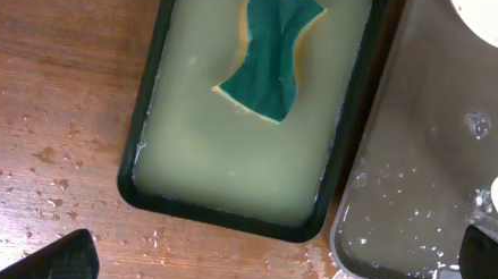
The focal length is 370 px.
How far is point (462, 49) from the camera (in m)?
0.376
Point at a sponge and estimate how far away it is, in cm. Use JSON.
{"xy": [281, 13], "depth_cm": 33.4}
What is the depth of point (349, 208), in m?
0.379
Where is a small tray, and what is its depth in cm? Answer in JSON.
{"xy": [251, 223], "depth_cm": 36.6}
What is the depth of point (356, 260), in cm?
38.5
